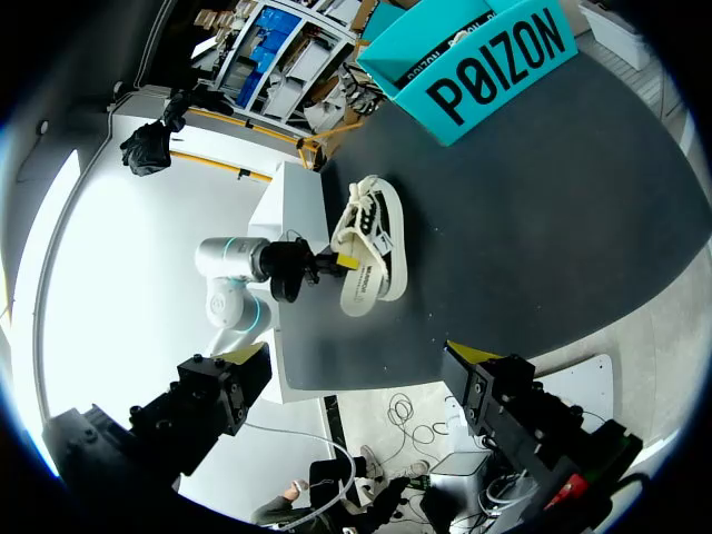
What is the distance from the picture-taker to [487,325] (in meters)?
0.290

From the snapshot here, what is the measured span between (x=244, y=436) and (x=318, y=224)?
153.3 centimetres

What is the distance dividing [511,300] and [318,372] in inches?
20.64

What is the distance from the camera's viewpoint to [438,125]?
33.2 cm

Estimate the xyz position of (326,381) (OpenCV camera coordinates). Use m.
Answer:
(-0.084, 0.308, 0.565)

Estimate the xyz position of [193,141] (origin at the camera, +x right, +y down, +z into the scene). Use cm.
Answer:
(-157.1, -116.9, 158.9)

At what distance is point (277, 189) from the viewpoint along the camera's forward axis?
74.4cm

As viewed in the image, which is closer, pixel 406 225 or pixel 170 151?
pixel 406 225

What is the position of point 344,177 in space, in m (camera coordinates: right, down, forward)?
(-0.040, -0.249, 0.639)

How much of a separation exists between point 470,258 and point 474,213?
7.3 centimetres

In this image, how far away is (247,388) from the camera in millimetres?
83

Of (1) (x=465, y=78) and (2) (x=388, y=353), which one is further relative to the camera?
(2) (x=388, y=353)

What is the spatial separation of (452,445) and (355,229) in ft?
3.689

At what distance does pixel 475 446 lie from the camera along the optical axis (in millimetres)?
721

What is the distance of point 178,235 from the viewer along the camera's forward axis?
4.553ft

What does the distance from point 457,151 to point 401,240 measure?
20.0 centimetres

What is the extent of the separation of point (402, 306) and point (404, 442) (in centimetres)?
126.3

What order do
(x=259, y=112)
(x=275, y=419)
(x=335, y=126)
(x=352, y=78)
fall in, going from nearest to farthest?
(x=275, y=419), (x=352, y=78), (x=259, y=112), (x=335, y=126)

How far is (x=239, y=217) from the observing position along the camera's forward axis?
1.793 metres

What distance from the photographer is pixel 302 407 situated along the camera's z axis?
59.74 inches

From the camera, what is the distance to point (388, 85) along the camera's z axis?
39.6 cm

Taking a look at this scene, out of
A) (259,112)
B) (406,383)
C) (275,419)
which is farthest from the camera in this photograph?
(259,112)

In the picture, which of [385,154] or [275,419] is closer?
[385,154]
